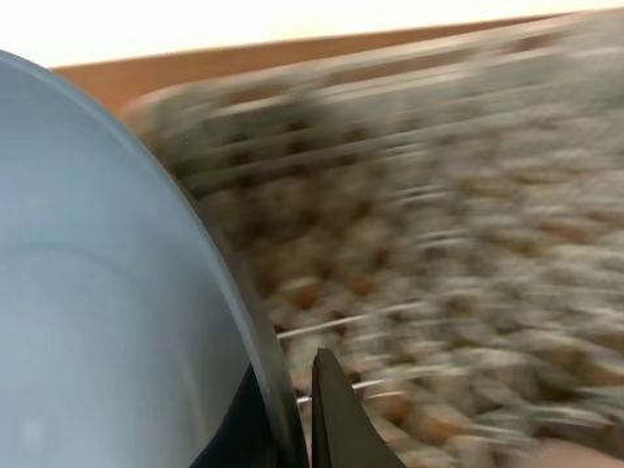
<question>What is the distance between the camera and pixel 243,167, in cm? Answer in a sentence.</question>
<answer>Pixel 243,167 sits 41.5 centimeters from the camera.</answer>
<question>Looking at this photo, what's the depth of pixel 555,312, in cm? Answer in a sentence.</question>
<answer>Pixel 555,312 has a depth from the camera of 38.6 centimeters.</answer>
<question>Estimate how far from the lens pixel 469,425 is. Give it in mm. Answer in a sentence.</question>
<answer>From the lens, pixel 469,425 is about 349 millimeters away.</answer>
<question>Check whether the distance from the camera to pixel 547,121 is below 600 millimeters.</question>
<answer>Yep</answer>
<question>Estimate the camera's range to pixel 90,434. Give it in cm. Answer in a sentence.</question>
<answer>Along the camera's viewing axis, pixel 90,434 is 12.7 centimeters out.</answer>
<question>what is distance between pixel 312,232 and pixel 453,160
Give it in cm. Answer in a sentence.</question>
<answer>The estimated distance from pixel 453,160 to pixel 312,232 is 15.8 centimeters.</answer>
